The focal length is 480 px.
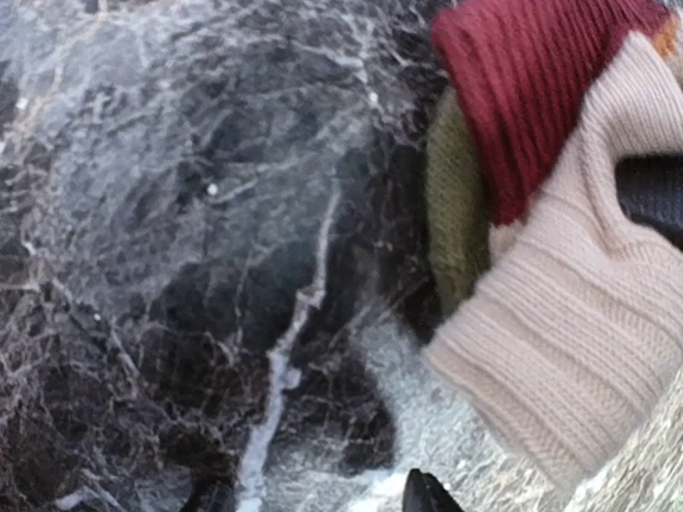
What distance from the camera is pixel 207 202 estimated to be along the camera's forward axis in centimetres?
8.0

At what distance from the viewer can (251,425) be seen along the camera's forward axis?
0.301 ft

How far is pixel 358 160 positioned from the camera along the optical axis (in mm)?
85

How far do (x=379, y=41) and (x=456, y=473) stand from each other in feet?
0.333

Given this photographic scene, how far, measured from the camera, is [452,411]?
105 millimetres

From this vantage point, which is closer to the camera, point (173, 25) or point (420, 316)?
point (173, 25)

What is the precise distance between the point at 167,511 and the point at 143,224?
6.5 cm

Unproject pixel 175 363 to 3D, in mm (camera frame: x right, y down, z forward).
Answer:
(-31, 20, 85)

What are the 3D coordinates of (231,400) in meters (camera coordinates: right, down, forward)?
(-0.021, 0.028, 0.089)

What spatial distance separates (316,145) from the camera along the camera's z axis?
0.271 ft

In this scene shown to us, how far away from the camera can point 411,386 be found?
10.0 centimetres

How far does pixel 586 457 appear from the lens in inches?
2.57

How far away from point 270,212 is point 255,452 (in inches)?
1.99

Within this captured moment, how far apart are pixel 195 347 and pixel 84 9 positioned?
2.54 inches

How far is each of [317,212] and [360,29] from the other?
0.113 ft

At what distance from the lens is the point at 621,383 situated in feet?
0.210

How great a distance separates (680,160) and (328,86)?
2.60 inches

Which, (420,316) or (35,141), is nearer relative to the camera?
(35,141)

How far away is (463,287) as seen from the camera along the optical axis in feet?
0.299

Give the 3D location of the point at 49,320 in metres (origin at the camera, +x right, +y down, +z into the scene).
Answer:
(-0.054, 0.012, 0.076)
